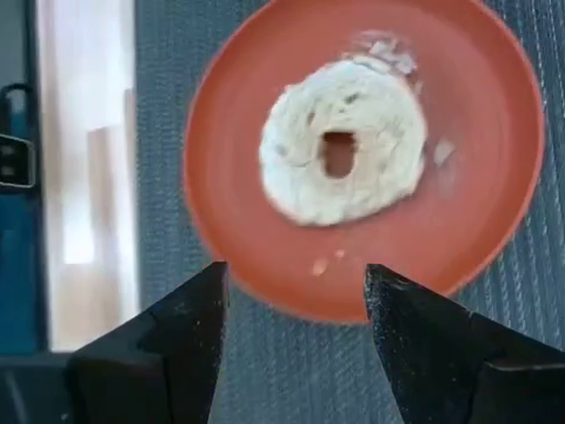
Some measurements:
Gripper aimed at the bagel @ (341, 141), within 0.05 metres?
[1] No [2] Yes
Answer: [2]
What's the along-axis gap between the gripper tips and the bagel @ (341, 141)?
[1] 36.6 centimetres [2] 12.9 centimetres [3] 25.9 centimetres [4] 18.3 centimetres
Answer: [2]
